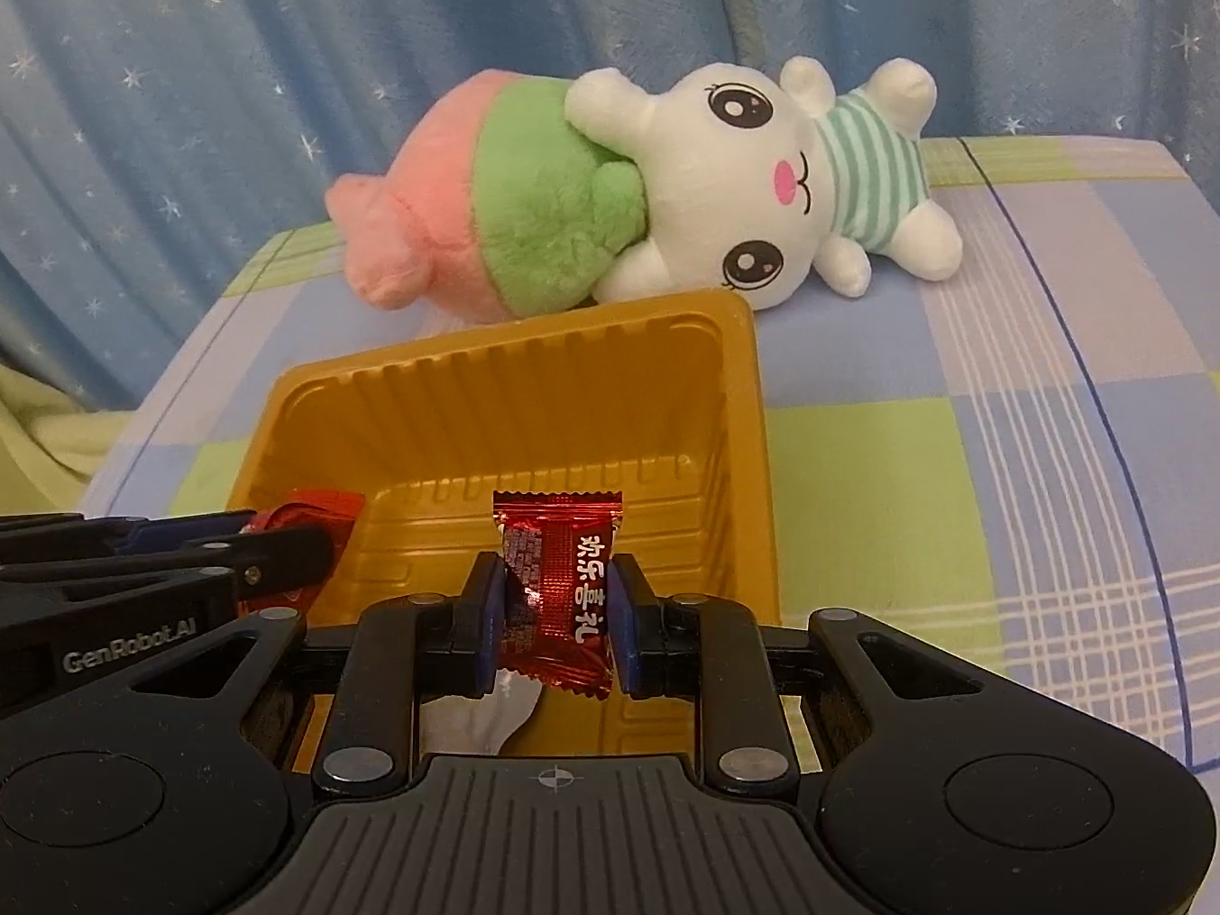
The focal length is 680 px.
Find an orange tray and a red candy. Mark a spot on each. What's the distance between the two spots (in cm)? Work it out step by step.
Orange tray: at (634, 397), depth ≈ 26.9 cm
Red candy: at (554, 535), depth ≈ 14.4 cm
Offset across the image ≈ 4.5 cm
Depth offset = 26.9 - 14.4 = 12.5 cm
Distance = √(offset across the image² + depth offset²) = √(4.5² + 12.5²) = 13.3 cm
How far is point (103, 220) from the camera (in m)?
0.693
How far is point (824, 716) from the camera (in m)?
0.077
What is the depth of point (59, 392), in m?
1.029
